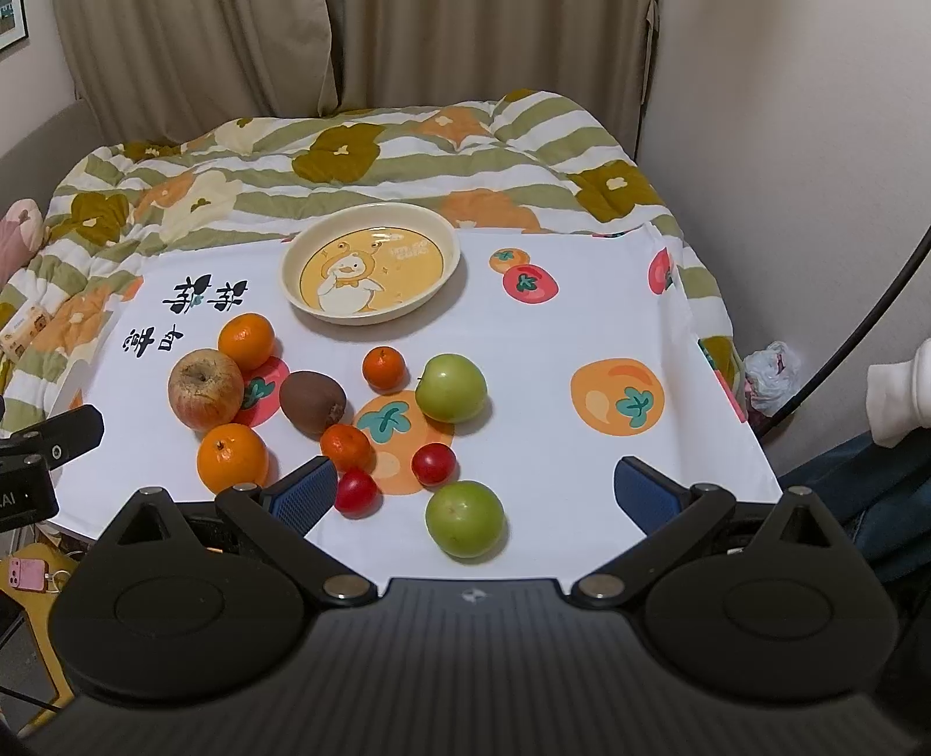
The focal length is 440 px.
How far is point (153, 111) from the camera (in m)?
1.121
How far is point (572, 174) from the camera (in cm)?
98.1
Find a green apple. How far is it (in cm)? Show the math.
Location: (451, 389)
Endpoints: (441, 421), (463, 356)
Size in pixels = sqrt((463 - 441)^2 + (421 - 356)^2) = 69 px
Actual size ≈ 5.3 cm
Depth = focal length * actual size / size in pixels = 440 * 5.3 / 69 = 33.8 cm
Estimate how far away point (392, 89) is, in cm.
124.0
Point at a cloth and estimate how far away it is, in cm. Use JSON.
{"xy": [163, 72], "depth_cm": 102.7}
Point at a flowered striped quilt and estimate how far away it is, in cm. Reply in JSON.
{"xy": [528, 161], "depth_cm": 91.4}
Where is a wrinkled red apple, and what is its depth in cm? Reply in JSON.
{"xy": [205, 381], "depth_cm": 31.3}
